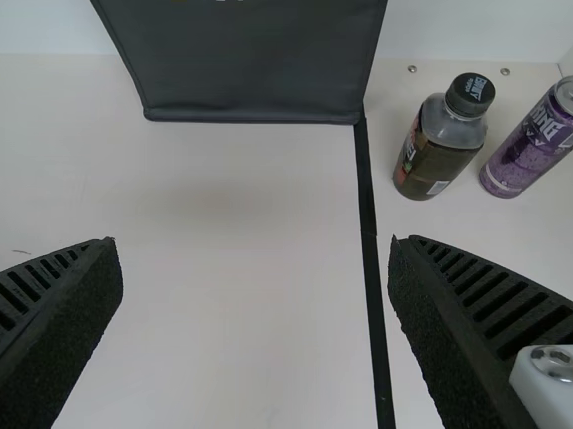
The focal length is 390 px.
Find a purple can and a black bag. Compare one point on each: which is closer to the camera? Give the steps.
Purple can: pixel (567, 114), depth: about 36.7 cm
Black bag: pixel (237, 53), depth: about 44.6 cm
Compare the depths: 36.7 < 44.6
Closer to the camera: purple can
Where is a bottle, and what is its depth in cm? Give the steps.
Position in the image: (447, 133)
Edge pixels: (414, 121), (476, 152)
Size in pixels = sqrt((476 - 414)^2 + (152 - 121)^2) = 69 px
True size: about 7.0 cm
Depth = focal length * true size / size in pixels = 390 * 7.0 / 69 = 39.6 cm
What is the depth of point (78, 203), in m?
0.485
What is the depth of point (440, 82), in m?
0.587
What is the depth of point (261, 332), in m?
0.423
